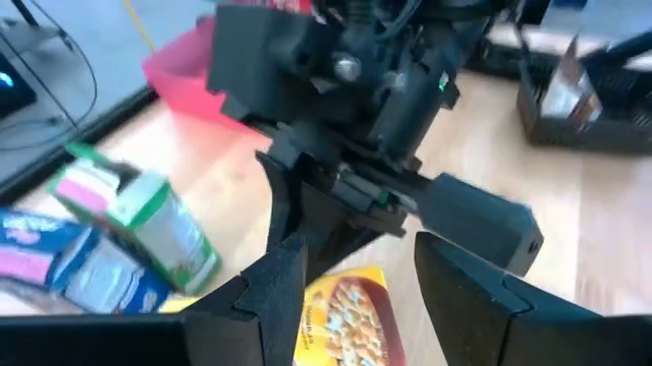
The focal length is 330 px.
- Suppose the green-and-white printed carton at x=118, y=196 gets bumped rightward in the photo. Does that move it toward the centre?
- yes
- Would nudging the camera leftward bring the green-and-white printed carton at x=118, y=196 closer to the middle of the view?
- yes
- If this photo were printed and then turned round through a full circle, which side would the blue packet at x=59, y=255 be on, left or right?
- left
